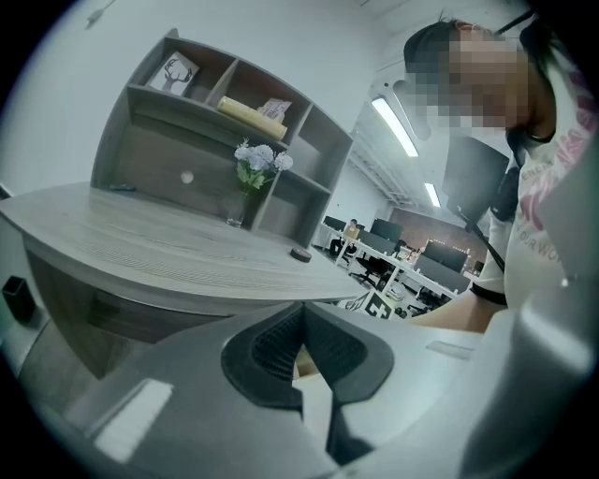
**How far away from the viewer does the spot at pixel column 328, row 245 sit? Answer in centimetres.**
400

**How far away from the viewer does the spot at pixel column 416, row 268 sit? Answer in centimetres.**
170

**How far away from the viewer does the spot at pixel column 426, row 225 sit? Answer in centimetres.**
368

**How far away from the viewer does the spot at pixel column 211, row 215 sit? Answer in centimetres.**
50

**How far away from the viewer does the spot at pixel column 343, row 226 sit? Answer in centimetres.**
318

